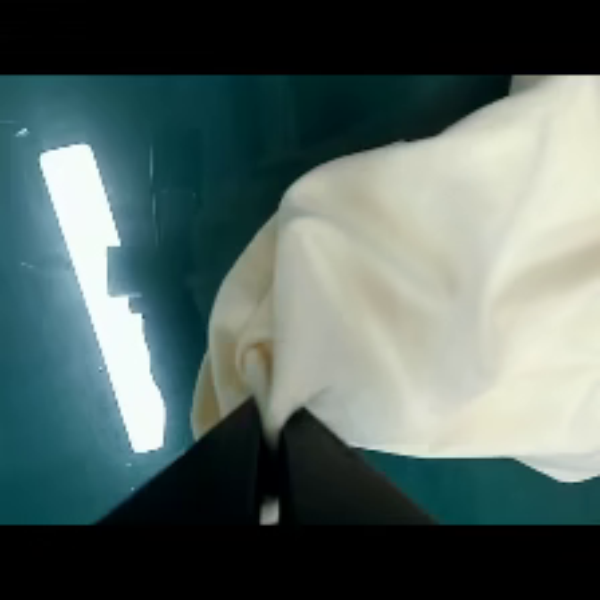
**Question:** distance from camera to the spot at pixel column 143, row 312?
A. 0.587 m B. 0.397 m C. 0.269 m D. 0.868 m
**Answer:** C. 0.269 m

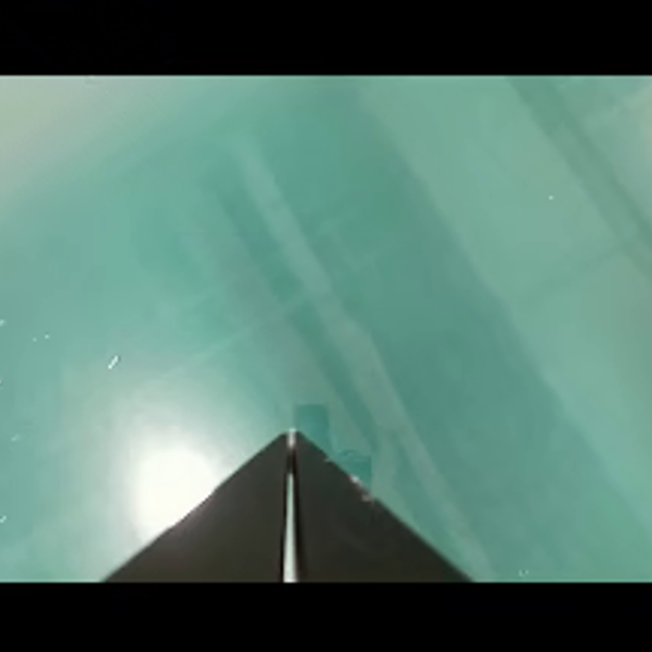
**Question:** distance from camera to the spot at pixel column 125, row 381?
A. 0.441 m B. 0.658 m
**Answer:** A. 0.441 m

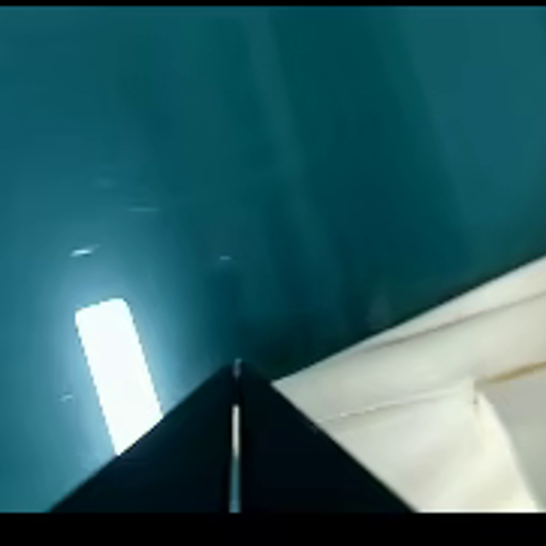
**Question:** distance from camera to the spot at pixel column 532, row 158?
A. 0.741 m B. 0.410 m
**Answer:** B. 0.410 m

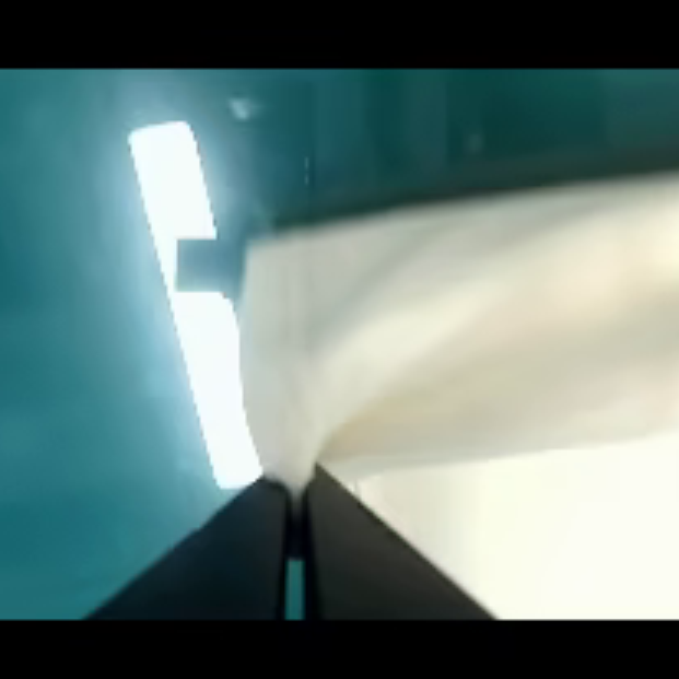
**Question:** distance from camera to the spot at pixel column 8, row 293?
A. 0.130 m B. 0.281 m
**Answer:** B. 0.281 m

